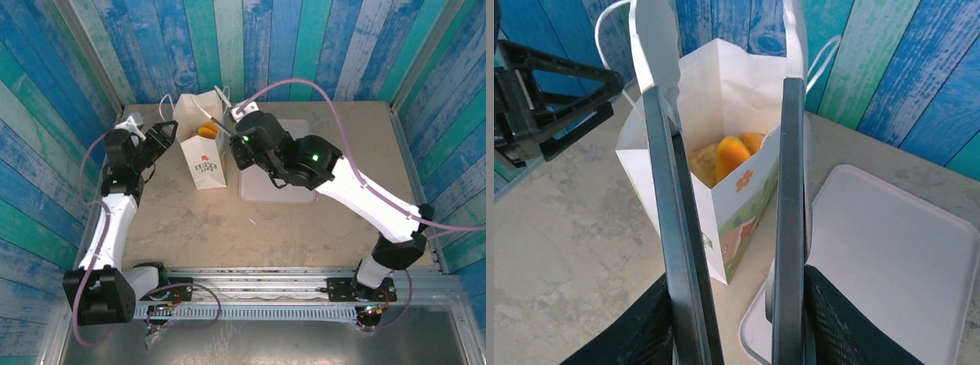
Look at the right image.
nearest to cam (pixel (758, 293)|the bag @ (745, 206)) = bag @ (745, 206)
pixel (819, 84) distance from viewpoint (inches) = 24.8
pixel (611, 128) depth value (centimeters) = 64.0
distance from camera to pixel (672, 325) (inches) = 3.0
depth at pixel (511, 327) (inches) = 16.9
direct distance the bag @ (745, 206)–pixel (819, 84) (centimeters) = 41.5
